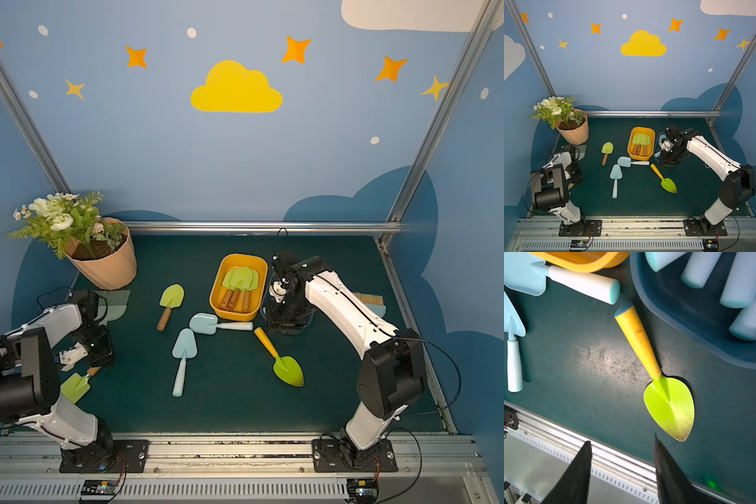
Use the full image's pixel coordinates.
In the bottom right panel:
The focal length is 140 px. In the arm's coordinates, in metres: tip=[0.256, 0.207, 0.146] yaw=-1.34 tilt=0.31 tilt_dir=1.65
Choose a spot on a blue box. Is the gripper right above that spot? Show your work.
Blue box: at (745, 359)
Spot straight below the gripper: (650, 373)
Offset right in the image ≈ 0.082 m
Offset up in the image ≈ 0.046 m
Image right, in the arm's axes = (cos(yaw), sin(yaw)) = (cos(-1.34), sin(-1.34)) = (0.229, -0.973)
Image up, in the arm's axes = (-sin(yaw), cos(yaw)) = (0.973, 0.229)
Move = offset right * image right + offset up * image up = 0.082 * (0.229, -0.973) + 0.046 * (0.973, 0.229) = (0.064, -0.069) m
Goal = tip + move = (0.256, 0.207) + (0.064, -0.069) = (0.320, 0.138) m
Distance to move = sqrt(0.064^2 + (-0.069)^2) = 0.094 m
Lined up (within 0.02 m)? 0.094 >= 0.02, so no
